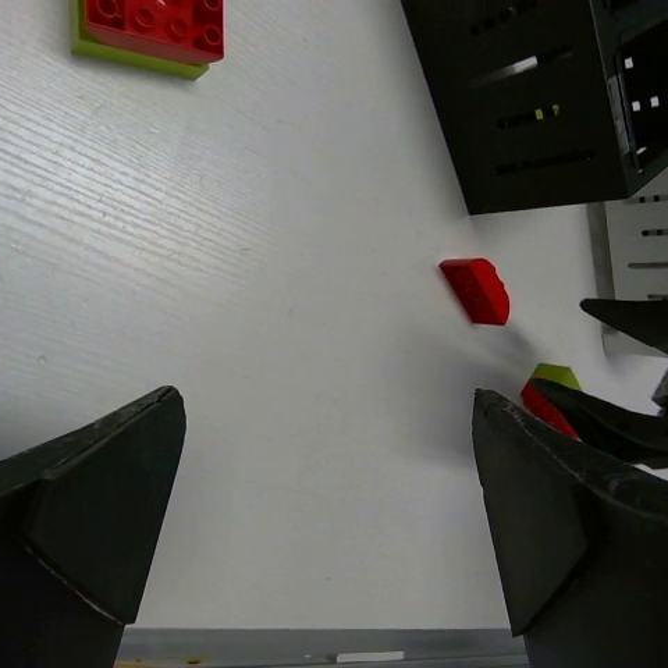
Turning the photo upside down by flipping it top to bottom, on which side would the green lego at (85,45) appear, left or right? left
Which way, right or left, should you tell someone standing behind the camera and facing the same way to turn so the black container at (565,96) is straight ahead? right
